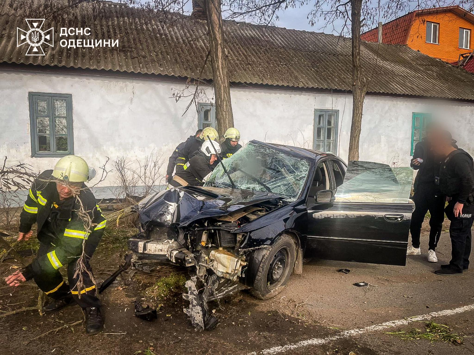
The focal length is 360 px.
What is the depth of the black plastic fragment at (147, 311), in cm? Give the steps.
Edges: (134, 307), (157, 317)
Real size ≈ 23.4 cm
Size in the image = √((157 - 134)² + (317 - 307)²) = 25 px
Distance from the camera = focal length · real size / size in the image = 360 · 23.4 / 25 = 337.0 cm
